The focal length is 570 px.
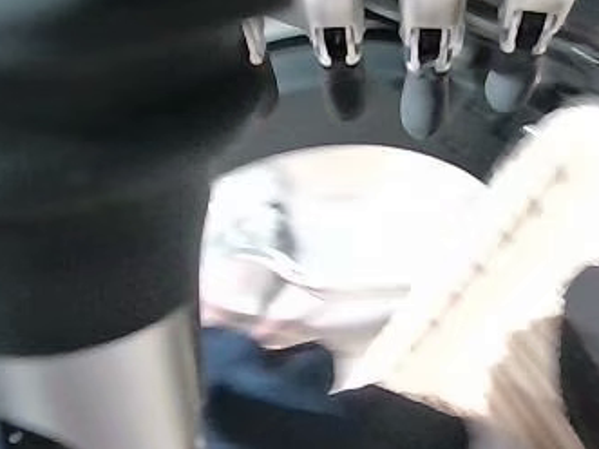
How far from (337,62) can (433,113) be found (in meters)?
0.035

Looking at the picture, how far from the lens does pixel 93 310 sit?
0.219 ft

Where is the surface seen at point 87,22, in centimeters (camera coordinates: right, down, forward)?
(-1.7, -1.6, 5.0)

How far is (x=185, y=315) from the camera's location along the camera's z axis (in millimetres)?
74

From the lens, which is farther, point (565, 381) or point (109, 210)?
point (565, 381)

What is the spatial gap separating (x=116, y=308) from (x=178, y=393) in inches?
0.70

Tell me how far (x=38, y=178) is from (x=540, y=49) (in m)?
0.121

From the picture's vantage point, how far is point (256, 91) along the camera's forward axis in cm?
6.5

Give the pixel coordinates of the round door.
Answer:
(344, 210)

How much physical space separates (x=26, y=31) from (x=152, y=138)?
14 mm

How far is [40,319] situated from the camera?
66 mm

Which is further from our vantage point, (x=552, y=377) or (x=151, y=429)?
(x=552, y=377)

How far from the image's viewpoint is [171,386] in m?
0.077

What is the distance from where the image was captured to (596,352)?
0.244 meters

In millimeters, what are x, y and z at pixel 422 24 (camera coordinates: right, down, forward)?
(29, -47, 134)

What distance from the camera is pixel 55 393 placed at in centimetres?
7.1

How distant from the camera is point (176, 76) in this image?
5.8 centimetres

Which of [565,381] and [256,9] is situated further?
[565,381]
